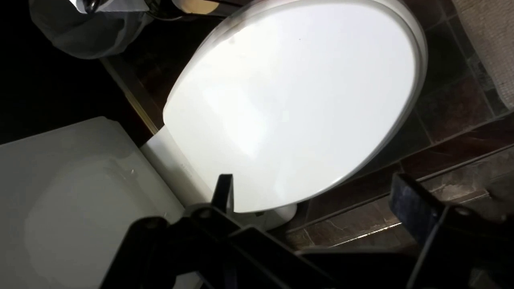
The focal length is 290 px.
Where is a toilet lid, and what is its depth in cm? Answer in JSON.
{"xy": [305, 96], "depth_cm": 48.3}
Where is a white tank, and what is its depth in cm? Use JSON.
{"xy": [80, 192], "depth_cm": 51.6}
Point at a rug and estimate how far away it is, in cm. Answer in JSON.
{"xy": [490, 40], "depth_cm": 69.7}
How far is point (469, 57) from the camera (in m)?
0.723
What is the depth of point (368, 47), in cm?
43.5
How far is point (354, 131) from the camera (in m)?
0.483
